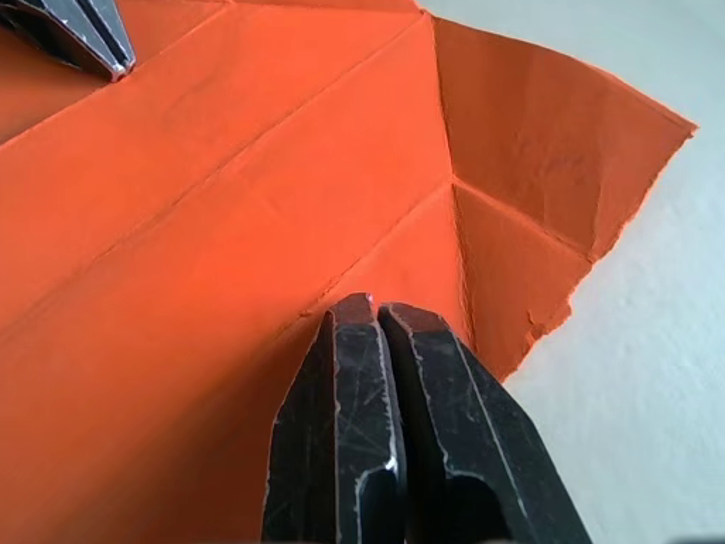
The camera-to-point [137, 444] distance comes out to 9 centimetres.
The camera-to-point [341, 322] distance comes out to 9 centimetres.
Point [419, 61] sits 14 centimetres from the camera.
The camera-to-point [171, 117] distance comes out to 12 centimetres.
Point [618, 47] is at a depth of 14 centimetres.
